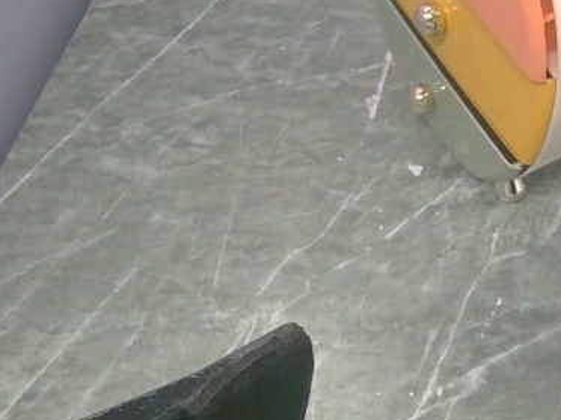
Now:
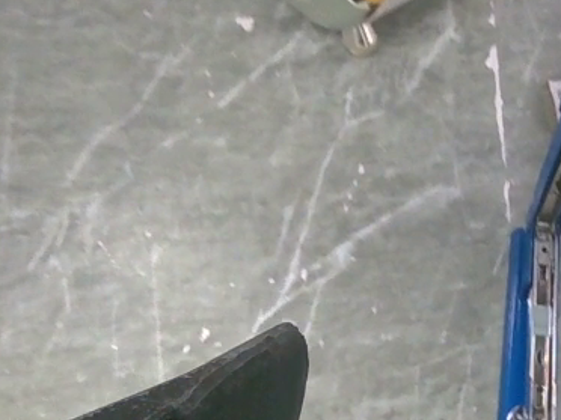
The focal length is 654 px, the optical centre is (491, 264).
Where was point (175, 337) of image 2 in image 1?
out of view
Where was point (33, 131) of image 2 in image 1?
[241, 249]
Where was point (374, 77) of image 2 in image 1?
[519, 221]
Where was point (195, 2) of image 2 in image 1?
[377, 151]
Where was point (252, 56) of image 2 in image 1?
[417, 197]
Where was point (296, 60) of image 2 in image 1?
[453, 203]
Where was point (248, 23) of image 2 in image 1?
[417, 169]
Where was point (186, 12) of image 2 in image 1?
[369, 159]
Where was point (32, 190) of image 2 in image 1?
[233, 296]
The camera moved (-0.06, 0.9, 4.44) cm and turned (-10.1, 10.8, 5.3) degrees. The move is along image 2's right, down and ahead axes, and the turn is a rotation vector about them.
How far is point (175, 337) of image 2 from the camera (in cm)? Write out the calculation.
Same point in image 1: out of view, so can't triangulate
Estimated depth ≈ 38.1 cm
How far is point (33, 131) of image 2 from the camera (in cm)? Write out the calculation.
Same point in image 1: (241, 249)
Lens distortion: too large to triangulate
Estimated depth ≈ 39.9 cm
